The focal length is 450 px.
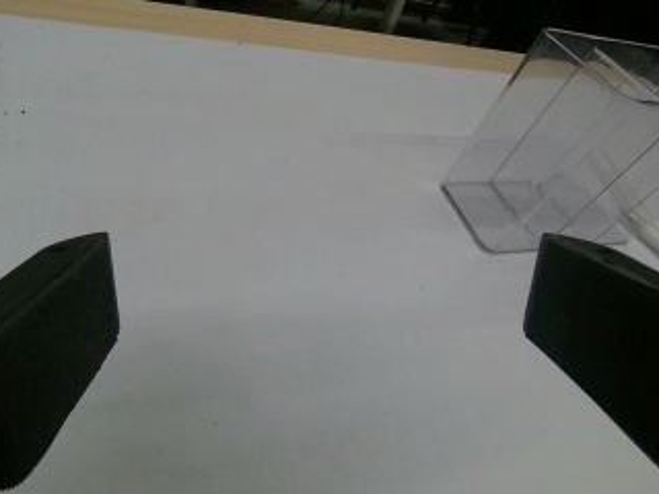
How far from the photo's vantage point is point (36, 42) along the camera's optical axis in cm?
24.7

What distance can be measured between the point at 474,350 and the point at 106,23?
342 mm

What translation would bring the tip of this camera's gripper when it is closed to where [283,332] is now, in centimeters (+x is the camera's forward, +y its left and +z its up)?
(7.3, 2.0, -2.9)

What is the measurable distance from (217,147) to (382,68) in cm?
18.6

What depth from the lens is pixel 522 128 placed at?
0.814 feet

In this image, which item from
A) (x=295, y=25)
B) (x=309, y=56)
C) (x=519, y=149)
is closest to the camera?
(x=519, y=149)

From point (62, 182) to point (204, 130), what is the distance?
83 millimetres

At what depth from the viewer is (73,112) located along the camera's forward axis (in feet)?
0.732

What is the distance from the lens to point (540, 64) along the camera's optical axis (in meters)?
0.231

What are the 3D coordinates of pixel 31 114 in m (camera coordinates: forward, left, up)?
(0.210, 0.150, 0.067)

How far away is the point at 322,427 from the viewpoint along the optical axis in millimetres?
166

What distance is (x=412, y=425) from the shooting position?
177mm

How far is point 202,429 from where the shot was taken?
0.151 meters

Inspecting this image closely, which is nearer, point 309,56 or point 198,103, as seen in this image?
point 198,103

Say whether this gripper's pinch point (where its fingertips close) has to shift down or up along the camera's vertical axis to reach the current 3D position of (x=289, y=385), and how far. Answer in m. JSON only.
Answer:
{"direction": "down", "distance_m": 0.048}

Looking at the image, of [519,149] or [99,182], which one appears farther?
[519,149]

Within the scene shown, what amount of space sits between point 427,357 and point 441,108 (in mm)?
224

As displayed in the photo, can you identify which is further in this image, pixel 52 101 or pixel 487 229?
pixel 487 229

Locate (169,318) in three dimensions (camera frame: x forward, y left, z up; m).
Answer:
(0.168, 0.062, -0.028)

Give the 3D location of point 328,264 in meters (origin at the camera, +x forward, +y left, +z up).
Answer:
(0.217, 0.001, -0.008)

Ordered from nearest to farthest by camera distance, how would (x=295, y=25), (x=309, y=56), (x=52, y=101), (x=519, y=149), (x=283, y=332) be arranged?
(x=283, y=332) → (x=52, y=101) → (x=519, y=149) → (x=309, y=56) → (x=295, y=25)

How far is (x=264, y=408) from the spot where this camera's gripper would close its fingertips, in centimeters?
7.8

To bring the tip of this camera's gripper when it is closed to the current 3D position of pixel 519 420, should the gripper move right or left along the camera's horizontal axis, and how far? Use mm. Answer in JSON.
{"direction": "right", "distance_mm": 78}

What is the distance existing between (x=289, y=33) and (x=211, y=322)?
323 millimetres

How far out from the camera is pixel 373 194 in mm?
260

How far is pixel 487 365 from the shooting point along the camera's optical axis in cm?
20.6

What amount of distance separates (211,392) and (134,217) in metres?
0.091
